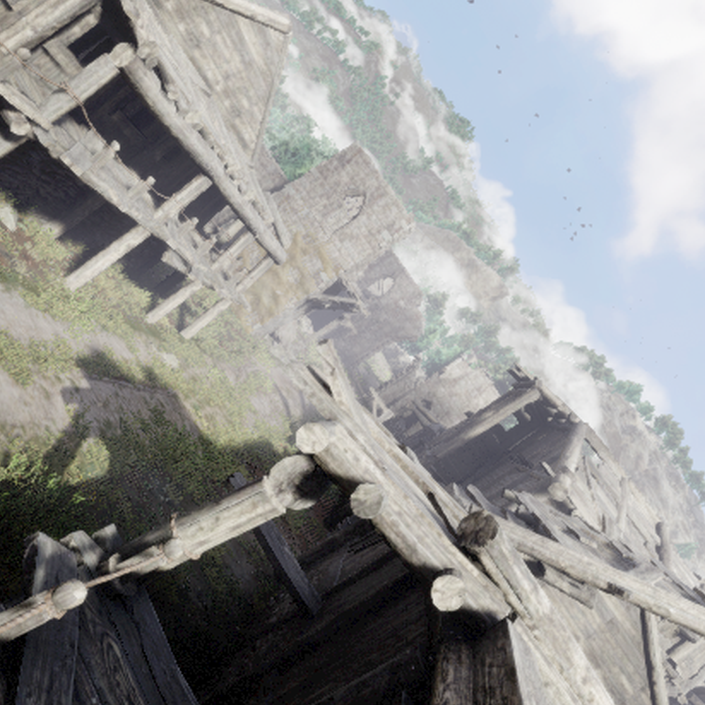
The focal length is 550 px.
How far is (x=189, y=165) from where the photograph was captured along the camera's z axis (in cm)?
1690

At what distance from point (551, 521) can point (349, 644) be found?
6.83m

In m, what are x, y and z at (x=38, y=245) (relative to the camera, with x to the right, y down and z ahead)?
(-8.19, -2.86, 14.16)

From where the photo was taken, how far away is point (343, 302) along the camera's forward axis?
103 ft

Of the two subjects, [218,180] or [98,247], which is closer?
[218,180]

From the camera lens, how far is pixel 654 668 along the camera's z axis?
1390cm

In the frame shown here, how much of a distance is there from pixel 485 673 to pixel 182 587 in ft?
26.9

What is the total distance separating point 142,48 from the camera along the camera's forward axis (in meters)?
10.1

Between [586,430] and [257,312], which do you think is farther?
[257,312]

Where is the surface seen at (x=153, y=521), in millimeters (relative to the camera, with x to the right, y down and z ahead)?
(-4083, 3356, 11799)

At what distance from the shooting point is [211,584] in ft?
39.9

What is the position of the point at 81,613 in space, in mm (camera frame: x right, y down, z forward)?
(-2420, 2280, 5252)

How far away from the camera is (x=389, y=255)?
2160 inches

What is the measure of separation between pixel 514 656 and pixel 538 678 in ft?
1.40

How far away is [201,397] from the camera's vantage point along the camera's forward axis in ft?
60.0

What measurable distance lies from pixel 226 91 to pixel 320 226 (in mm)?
15201

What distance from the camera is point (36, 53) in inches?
437

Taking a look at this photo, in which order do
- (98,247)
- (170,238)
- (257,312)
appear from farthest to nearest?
(257,312) → (98,247) → (170,238)

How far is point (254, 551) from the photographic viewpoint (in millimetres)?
15472

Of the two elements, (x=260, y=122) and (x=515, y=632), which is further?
(x=260, y=122)

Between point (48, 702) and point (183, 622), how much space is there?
21.9ft

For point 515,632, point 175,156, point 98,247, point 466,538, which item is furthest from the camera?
point 98,247

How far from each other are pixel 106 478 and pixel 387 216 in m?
23.0
